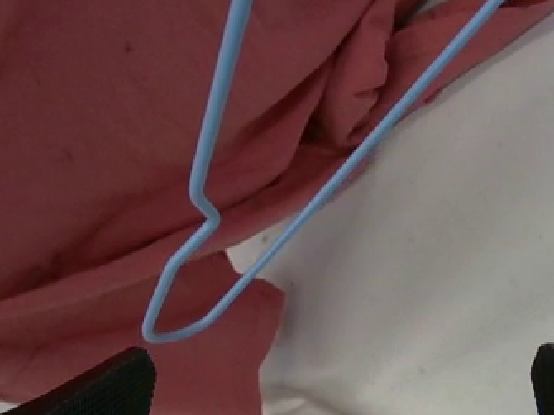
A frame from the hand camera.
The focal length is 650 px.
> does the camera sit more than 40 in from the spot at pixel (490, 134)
no
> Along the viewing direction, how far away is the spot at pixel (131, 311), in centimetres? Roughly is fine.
38 cm
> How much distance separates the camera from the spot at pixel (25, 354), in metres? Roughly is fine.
0.32 m
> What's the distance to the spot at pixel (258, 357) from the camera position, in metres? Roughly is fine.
0.46 m
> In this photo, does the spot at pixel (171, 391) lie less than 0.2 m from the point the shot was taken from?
no
